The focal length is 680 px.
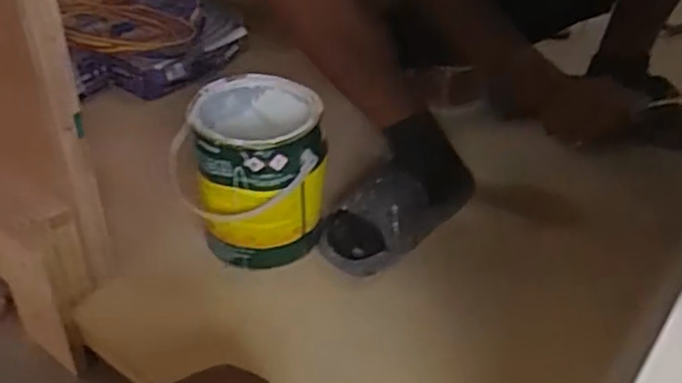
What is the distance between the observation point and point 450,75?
114.5cm

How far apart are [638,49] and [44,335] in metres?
0.980

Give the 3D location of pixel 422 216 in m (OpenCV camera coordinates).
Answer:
(0.115, 0.036, 0.963)

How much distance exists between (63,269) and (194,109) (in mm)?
243

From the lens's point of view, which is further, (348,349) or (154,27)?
(154,27)

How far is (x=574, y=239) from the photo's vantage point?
3.148 ft

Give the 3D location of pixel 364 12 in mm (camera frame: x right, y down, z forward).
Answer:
(39, -297, 1130)

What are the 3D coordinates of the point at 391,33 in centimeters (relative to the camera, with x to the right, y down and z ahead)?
(8.8, -27.9, 119.8)

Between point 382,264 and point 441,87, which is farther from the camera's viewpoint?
point 441,87

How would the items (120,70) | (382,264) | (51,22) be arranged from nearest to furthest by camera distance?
(51,22) → (382,264) → (120,70)

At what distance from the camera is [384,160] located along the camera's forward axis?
958mm

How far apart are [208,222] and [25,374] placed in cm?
30.7

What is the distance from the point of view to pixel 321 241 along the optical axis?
90.6 cm

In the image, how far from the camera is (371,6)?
3.650 ft

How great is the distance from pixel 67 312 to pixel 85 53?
1.600ft

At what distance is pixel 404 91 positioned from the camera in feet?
4.024

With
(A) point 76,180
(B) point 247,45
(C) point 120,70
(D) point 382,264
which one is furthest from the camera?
(B) point 247,45

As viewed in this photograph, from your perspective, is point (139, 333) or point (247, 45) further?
point (247, 45)

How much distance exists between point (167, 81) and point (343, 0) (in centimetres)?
32.9

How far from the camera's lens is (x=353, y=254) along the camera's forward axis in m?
0.874

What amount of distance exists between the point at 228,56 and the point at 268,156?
54.6cm

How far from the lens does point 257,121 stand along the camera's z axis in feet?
2.993

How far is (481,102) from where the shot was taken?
115.9 cm
